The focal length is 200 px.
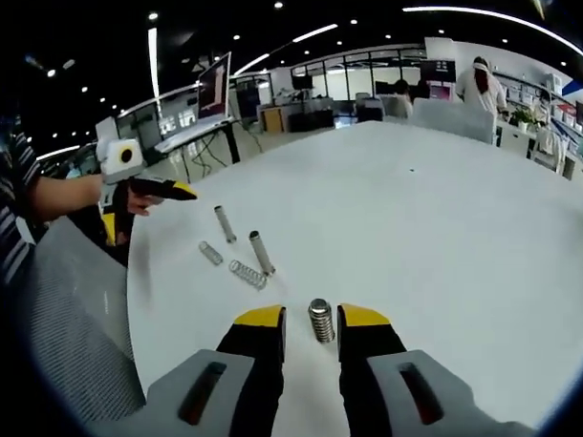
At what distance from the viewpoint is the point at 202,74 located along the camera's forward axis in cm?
67.9

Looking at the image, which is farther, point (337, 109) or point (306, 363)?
point (337, 109)

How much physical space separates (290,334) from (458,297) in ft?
0.56

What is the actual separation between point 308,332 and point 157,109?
560.8 cm

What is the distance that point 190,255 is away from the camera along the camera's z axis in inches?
11.22

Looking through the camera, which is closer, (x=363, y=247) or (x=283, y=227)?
(x=363, y=247)

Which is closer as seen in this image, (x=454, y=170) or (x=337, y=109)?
(x=454, y=170)

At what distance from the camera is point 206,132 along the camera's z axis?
574mm

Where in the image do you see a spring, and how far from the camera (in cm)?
[320, 321], 12.3 cm

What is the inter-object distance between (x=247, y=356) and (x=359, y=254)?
0.19 meters

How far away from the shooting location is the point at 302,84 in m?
4.43

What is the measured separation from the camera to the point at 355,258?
0.724 feet

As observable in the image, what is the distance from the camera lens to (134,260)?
0.30m

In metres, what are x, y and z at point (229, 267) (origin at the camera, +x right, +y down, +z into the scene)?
(-0.080, 0.063, 0.247)

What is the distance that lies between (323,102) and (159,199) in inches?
206.84

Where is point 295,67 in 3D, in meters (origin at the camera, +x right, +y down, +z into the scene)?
(0.046, -4.372, 4.658)

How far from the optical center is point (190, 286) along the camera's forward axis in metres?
0.23

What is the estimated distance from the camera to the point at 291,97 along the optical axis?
4.60m
